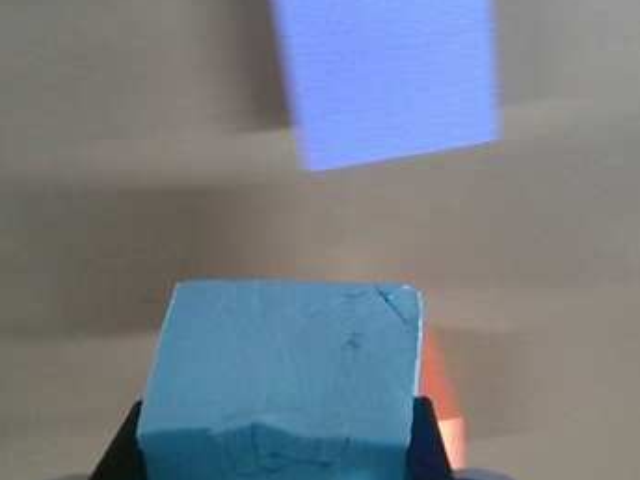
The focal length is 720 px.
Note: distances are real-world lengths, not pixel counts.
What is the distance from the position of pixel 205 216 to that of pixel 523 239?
13.7 cm

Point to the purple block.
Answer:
[386, 49]

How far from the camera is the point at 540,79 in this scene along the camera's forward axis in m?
0.279

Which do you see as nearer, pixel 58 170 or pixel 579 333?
pixel 58 170

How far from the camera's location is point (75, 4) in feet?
0.828

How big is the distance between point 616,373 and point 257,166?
206mm

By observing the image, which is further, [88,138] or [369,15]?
[88,138]

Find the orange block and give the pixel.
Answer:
[441, 402]

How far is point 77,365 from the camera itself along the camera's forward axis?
0.330 metres

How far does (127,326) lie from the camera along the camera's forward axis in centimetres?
32.1

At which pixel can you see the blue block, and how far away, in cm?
[280, 402], 13.8 cm

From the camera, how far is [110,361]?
13.01 inches

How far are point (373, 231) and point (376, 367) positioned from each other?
0.550 feet

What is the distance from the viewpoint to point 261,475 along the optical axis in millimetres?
136

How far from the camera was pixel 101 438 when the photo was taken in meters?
0.351

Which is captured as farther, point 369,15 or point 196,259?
point 196,259

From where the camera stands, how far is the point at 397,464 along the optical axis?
133mm

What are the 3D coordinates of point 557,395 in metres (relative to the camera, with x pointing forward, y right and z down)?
(0.360, 0.117, 0.076)

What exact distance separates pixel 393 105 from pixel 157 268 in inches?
5.55

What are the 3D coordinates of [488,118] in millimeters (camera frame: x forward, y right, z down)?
(218, 52, -37)
